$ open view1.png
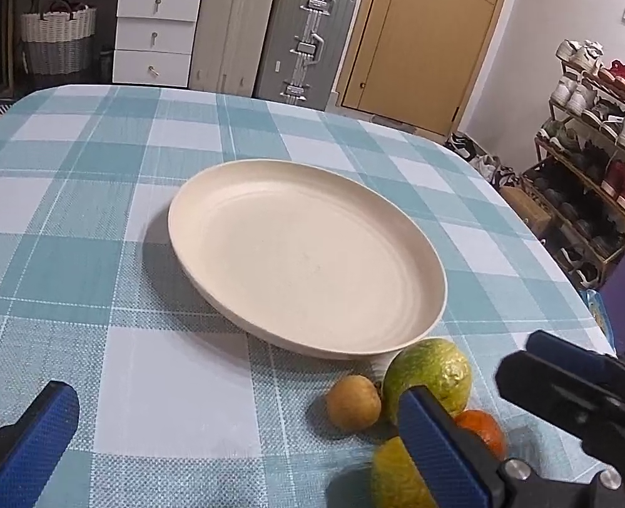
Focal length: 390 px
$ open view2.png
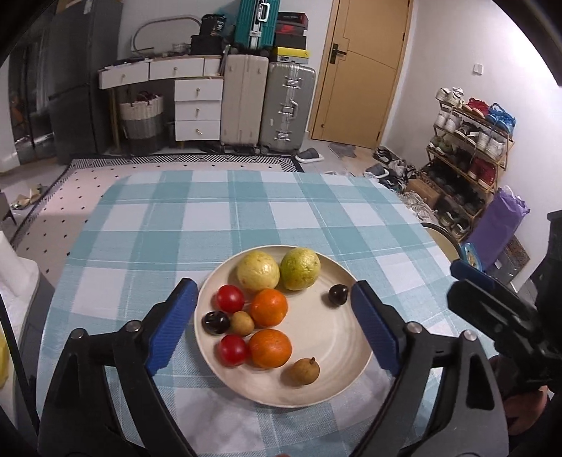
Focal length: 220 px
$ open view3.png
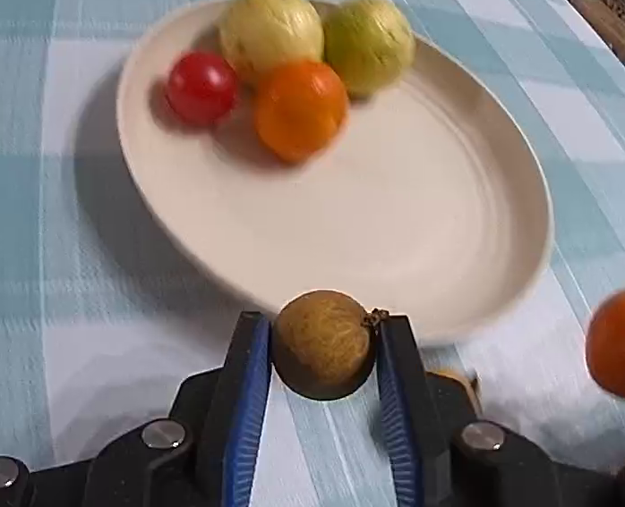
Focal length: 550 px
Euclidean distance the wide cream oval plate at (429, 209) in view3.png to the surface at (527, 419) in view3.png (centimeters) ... 10.7
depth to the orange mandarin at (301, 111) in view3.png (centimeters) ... 21.5
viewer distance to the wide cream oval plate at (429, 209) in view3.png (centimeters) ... 25.4
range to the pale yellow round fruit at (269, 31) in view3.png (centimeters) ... 22.5
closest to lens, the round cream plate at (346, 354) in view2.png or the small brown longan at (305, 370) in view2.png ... small brown longan
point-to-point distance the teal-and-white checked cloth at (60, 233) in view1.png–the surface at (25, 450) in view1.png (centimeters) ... 21.0
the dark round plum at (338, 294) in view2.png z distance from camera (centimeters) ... 25.6
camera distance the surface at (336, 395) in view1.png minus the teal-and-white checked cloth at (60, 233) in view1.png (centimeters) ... -4.3
